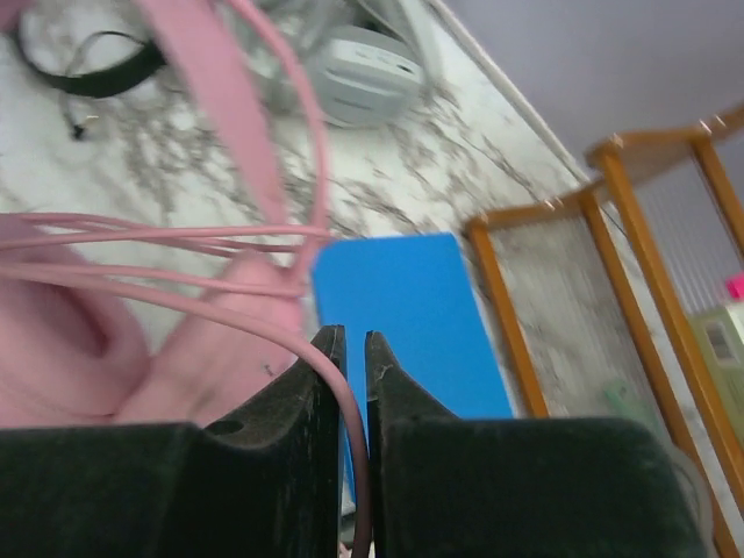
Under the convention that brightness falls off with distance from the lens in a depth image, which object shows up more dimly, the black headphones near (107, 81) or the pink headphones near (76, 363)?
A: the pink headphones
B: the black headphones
B: the black headphones
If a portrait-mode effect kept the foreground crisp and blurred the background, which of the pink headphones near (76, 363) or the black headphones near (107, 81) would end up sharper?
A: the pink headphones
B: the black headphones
A: the pink headphones
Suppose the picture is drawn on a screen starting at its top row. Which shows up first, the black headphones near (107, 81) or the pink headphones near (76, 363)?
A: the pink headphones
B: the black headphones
B: the black headphones
